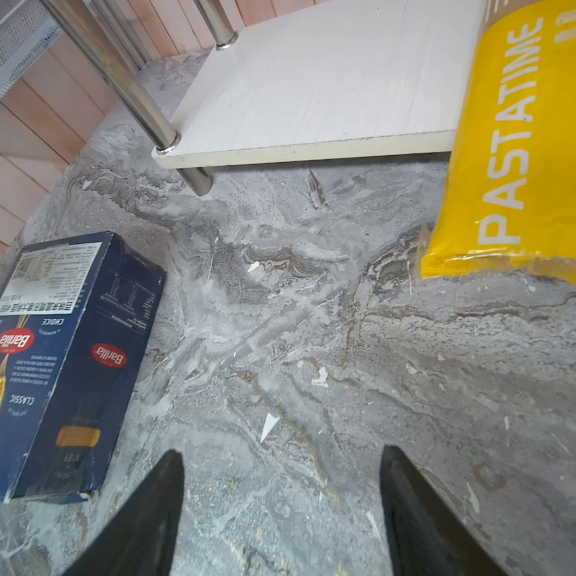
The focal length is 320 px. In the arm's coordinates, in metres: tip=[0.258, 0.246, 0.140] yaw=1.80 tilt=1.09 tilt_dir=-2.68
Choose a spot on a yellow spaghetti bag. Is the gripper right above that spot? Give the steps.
Yellow spaghetti bag: at (557, 198)
Going straight down, the gripper lands at: (359, 483)
Gap right in the picture ≈ 0.110 m
Gap up in the picture ≈ 0.086 m
Picture right, in the arm's axes = (cos(yaw), sin(yaw)) = (cos(1.80), sin(1.80)) = (-0.227, 0.974)
Picture up, in the arm's axes = (-sin(yaw), cos(yaw)) = (-0.974, -0.227)
Move = gap right × picture right + gap up × picture up = 0.110 × (-0.227, 0.974) + 0.086 × (-0.974, -0.227) = (-0.109, 0.088) m
New position = tip + move = (0.258, 0.246) + (-0.109, 0.088) = (0.149, 0.334) m
Distance to move = √((-0.109)² + 0.088²) = 0.140 m
Lined up (within 0.02 m)? 0.140 ≥ 0.02, so no
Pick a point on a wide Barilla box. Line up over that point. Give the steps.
Wide Barilla box: at (22, 430)
Going straight down, the gripper lands at: (359, 483)
Gap right in the picture ≈ -0.215 m
Gap up in the picture ≈ 0.033 m
Picture right, in the arm's axes = (cos(yaw), sin(yaw)) = (cos(1.80), sin(1.80)) = (-0.227, 0.974)
Picture up, in the arm's axes = (-sin(yaw), cos(yaw)) = (-0.974, -0.227)
Move = gap right × picture right + gap up × picture up = -0.215 × (-0.227, 0.974) + 0.033 × (-0.974, -0.227) = (0.017, -0.217) m
New position = tip + move = (0.258, 0.246) + (0.017, -0.217) = (0.275, 0.029) m
Distance to move = √(0.017² + (-0.217)²) = 0.218 m
Lined up before moving (within 0.02 m)? 0.218 ≥ 0.02, so no
